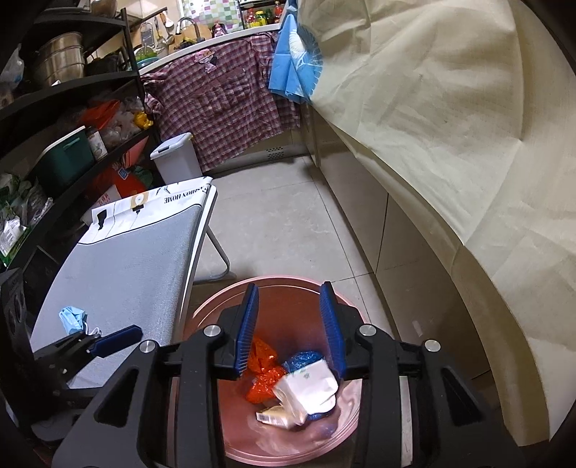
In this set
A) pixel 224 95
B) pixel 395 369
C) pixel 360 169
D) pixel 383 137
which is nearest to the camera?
pixel 395 369

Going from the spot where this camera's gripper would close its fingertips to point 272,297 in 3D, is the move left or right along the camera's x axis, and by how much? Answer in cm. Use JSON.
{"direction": "left", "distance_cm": 2.4}

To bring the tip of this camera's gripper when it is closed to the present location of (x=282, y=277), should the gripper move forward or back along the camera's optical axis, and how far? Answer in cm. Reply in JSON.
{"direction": "forward", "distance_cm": 17.0}

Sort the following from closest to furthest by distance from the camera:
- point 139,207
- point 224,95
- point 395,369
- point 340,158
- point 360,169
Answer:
point 395,369
point 360,169
point 139,207
point 340,158
point 224,95

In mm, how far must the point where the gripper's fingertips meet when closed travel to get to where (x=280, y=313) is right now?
227

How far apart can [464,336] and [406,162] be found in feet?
0.62

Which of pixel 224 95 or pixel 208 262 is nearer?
pixel 208 262

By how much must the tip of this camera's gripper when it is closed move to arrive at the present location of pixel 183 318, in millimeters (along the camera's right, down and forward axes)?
(-133, 67, 113)

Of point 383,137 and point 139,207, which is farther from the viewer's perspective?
point 139,207

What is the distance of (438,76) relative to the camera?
8.9 cm

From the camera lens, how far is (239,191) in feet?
3.57

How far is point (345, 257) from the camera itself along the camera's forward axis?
66.6 cm

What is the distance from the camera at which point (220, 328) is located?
77mm

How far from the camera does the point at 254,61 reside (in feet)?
2.77

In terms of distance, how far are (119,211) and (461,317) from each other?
721 mm

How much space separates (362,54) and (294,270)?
0.58 meters

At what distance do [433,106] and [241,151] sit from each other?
1.19m

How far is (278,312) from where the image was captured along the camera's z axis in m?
0.34

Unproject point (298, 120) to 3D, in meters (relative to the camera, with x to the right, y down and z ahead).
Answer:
(0.055, -0.600, 1.040)

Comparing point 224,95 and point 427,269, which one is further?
point 224,95

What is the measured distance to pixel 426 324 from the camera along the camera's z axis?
0.25 m

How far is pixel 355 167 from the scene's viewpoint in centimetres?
45.5

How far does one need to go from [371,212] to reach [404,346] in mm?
393

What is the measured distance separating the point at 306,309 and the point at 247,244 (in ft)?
1.67

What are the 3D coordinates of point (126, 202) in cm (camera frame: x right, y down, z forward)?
(-43.6, -9.2, 47.5)

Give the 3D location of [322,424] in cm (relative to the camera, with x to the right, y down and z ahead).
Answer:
(6.2, 34.3, 28.9)

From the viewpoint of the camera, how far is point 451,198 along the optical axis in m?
0.10
